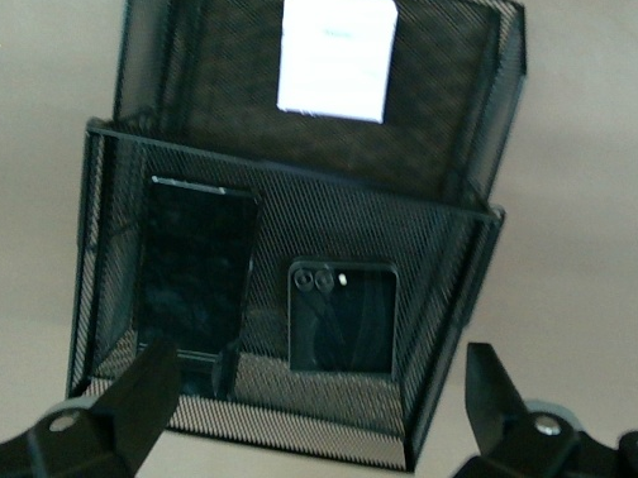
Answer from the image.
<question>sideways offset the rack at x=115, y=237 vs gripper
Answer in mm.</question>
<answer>For the rack at x=115, y=237: 159mm to the left.</answer>
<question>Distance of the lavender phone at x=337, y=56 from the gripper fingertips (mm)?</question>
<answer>The fingertips are 223mm from the lavender phone at x=337, y=56.</answer>
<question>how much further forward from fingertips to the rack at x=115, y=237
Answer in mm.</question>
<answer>The rack at x=115, y=237: 183mm.</answer>
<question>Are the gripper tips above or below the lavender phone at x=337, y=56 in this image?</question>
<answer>In the image, the gripper tips are below the lavender phone at x=337, y=56.</answer>
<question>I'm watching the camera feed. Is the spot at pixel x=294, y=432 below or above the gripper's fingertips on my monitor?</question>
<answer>The spot at pixel x=294, y=432 appears below the gripper's fingertips in the picture.</answer>
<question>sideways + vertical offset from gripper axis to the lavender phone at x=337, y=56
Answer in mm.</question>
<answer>Aligning the claw with the lavender phone at x=337, y=56 in the gripper's frame takes 2mm to the left and 121mm up.</answer>
